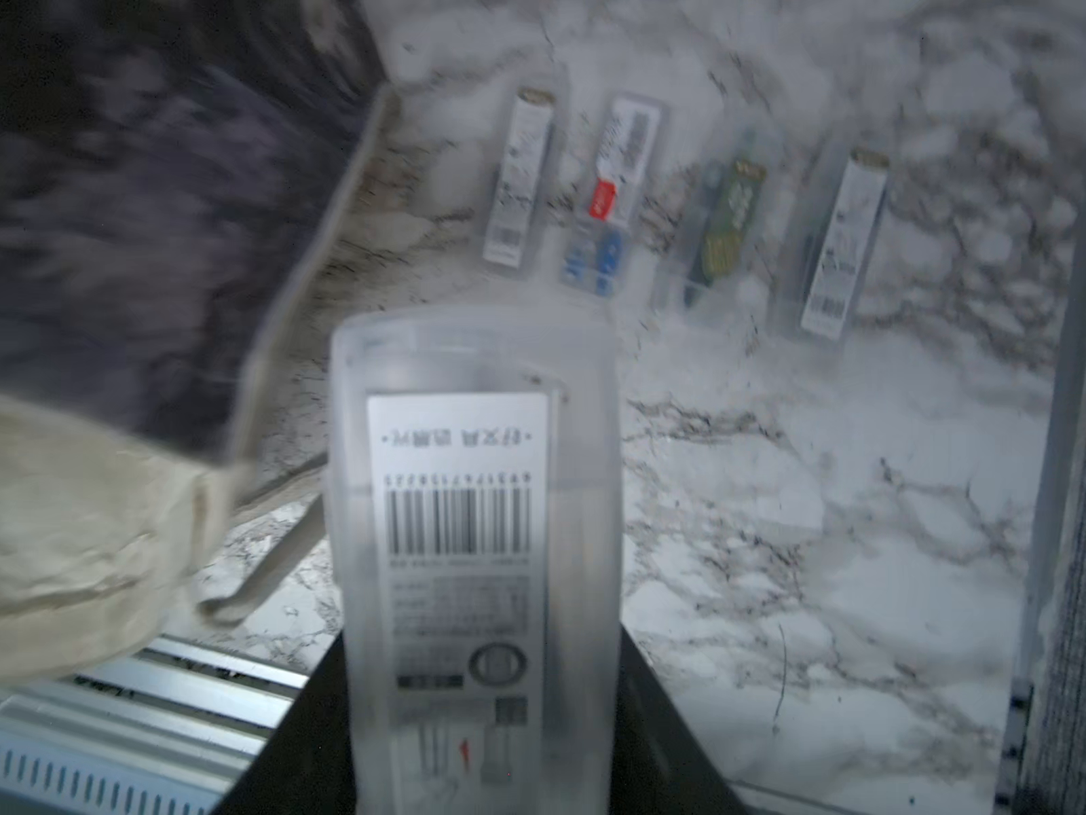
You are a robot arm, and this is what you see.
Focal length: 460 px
[INFO] distance between the barcode label at (470, 519) and the red label at (601, 202): 29.0 cm
[INFO] the red label at (601, 202) range from camera: 30.8 cm
[INFO] length (the barcode label at (470, 519)): 2.1 cm
